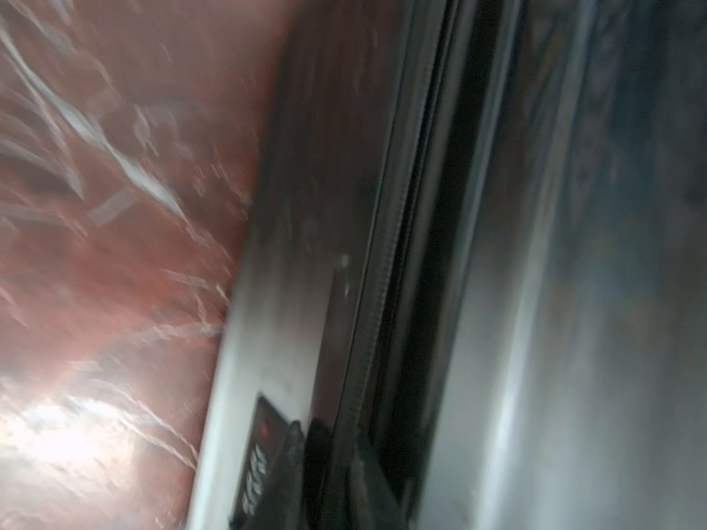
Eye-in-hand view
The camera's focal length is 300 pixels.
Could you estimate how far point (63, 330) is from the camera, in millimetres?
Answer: 123 millimetres
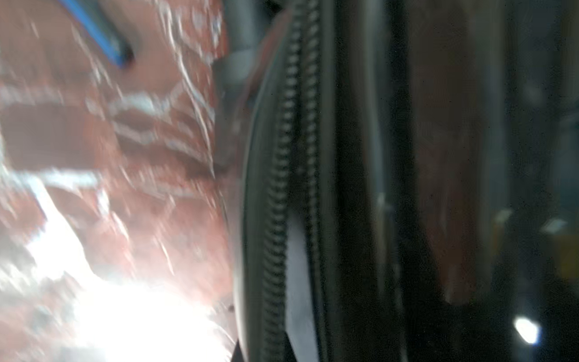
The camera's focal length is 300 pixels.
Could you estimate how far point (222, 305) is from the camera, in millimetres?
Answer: 179 millimetres
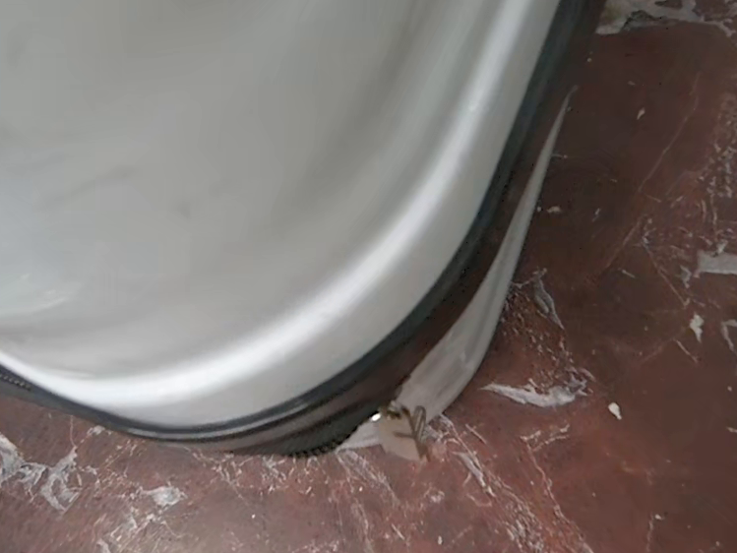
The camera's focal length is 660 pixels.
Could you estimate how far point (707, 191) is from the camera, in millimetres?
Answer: 246 millimetres
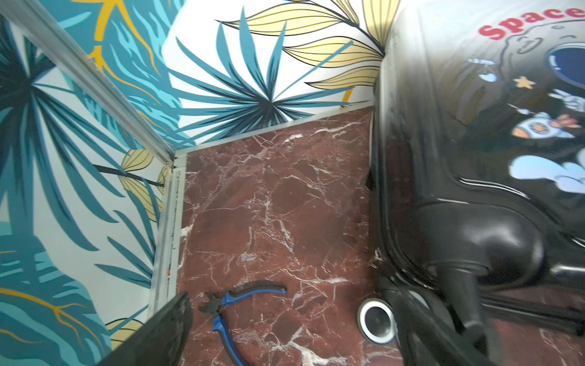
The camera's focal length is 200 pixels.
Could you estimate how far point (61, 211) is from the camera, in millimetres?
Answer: 306 millimetres
